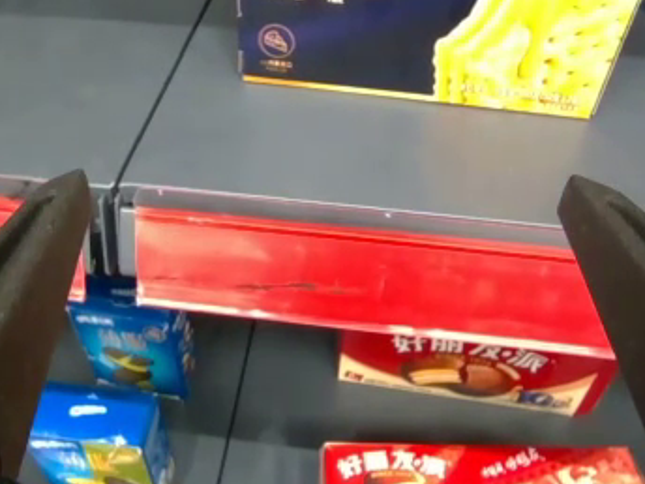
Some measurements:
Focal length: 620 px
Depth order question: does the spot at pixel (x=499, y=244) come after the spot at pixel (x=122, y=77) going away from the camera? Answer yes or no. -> No
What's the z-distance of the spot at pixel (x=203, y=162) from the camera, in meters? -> Around 0.251 m
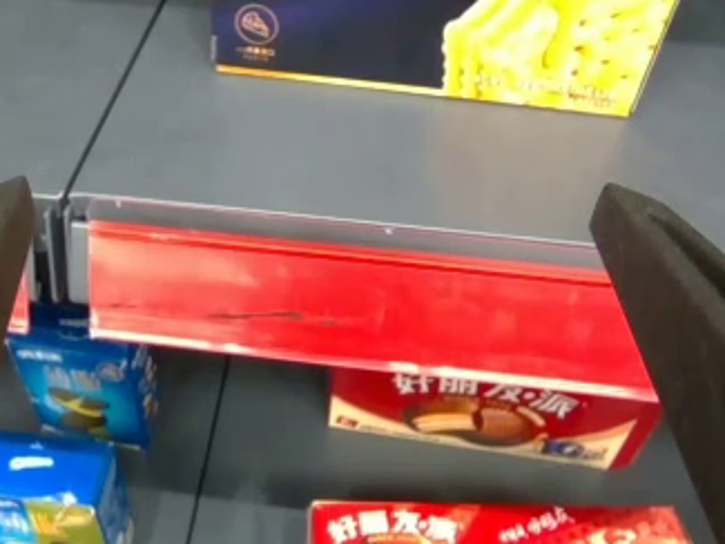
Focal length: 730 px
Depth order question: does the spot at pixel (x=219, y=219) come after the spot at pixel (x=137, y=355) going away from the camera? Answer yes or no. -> No
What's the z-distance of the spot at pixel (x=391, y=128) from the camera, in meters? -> Around 0.274 m
